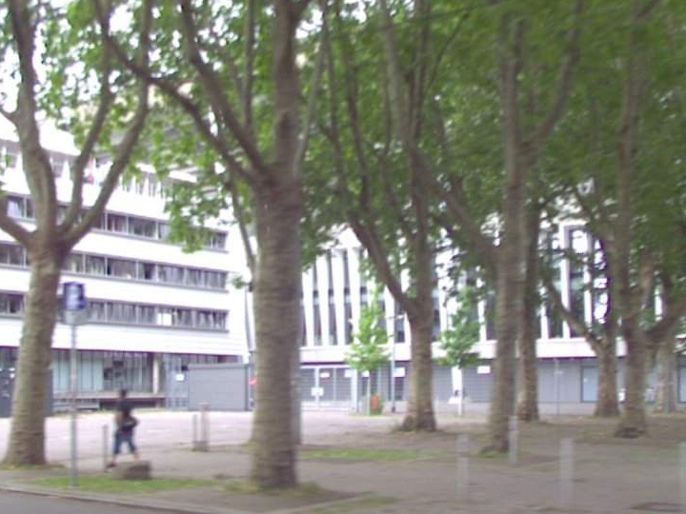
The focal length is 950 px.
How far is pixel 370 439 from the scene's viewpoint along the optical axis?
97.0 ft

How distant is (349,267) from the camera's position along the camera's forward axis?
248 ft

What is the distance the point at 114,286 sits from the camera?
6261cm

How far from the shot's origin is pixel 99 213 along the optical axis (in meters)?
18.0

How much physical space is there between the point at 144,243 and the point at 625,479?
52.3m

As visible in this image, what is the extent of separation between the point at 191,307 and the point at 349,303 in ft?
45.4

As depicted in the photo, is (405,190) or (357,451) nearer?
(357,451)

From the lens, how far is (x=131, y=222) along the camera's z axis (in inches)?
2531

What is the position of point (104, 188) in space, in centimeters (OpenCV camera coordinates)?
(-455, -125, 1808)

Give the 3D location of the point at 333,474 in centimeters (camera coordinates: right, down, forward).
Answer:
(-16, 393, 1741)

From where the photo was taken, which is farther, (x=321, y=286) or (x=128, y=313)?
(x=321, y=286)

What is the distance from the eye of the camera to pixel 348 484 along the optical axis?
15807 mm

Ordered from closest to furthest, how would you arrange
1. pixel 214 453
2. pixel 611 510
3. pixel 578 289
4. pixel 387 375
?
pixel 611 510
pixel 214 453
pixel 578 289
pixel 387 375

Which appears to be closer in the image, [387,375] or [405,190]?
[405,190]

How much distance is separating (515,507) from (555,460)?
22.0ft

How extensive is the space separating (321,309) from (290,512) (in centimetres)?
6504

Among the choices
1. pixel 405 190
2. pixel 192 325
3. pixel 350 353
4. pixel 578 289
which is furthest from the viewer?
pixel 350 353

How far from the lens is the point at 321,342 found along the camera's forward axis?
253ft

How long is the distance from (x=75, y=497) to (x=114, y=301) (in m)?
50.0

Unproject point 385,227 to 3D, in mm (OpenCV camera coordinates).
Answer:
(1380, -951, 32592)

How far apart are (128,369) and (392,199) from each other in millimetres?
39490

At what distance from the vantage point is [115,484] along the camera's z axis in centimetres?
1577

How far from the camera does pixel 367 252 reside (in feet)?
96.8
